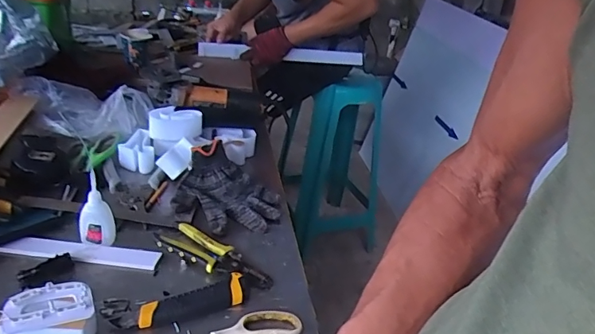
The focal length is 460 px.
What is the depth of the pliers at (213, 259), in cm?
63.4
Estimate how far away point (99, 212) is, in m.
0.60
